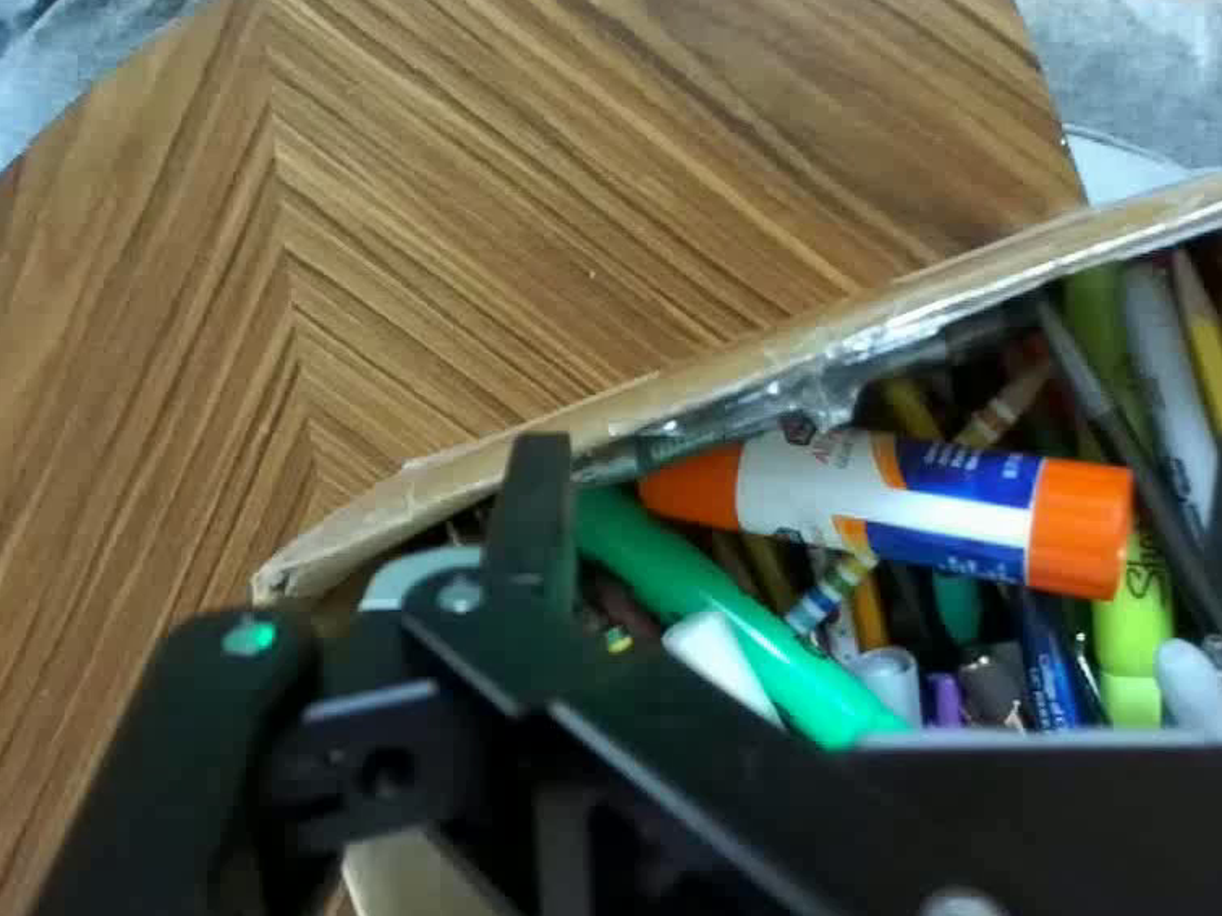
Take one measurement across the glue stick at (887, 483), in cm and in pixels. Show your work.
Real size ≈ 2.5 cm
Opposite edges: (875, 556), (895, 438)
Size in the image = √((895 − 875)² + (556 − 438)²) = 120 px
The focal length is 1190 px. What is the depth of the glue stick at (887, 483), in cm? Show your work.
Distance from the camera = focal length × real size ÷ size in the image = 1190 × 2.5 ÷ 120 = 24.8 cm
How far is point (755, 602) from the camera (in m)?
0.262
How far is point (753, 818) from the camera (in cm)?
8.0
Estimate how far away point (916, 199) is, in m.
0.293
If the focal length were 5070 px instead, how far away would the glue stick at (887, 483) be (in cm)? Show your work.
Distance from the camera = focal length × real size ÷ size in the image = 5070 × 2.5 ÷ 120 = 105.6 cm
